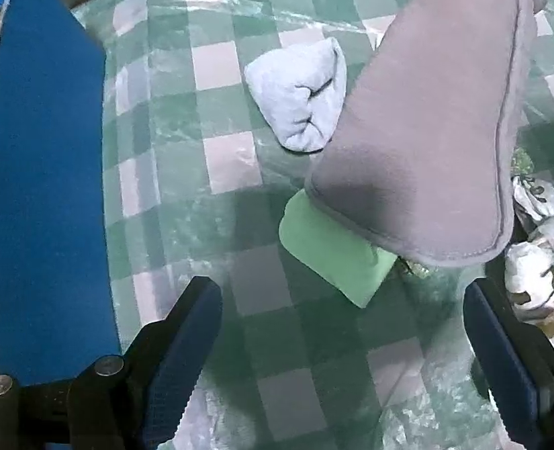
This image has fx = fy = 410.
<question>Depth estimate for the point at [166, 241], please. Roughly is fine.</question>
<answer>Around 23 cm</answer>
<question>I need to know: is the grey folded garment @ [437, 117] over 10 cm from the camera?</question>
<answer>Yes</answer>
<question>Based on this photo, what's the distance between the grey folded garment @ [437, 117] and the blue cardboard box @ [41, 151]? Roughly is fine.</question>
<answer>Around 20 cm</answer>
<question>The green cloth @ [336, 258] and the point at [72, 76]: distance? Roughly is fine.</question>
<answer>Around 19 cm</answer>
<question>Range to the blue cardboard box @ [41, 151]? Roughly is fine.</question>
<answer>Around 18 cm</answer>
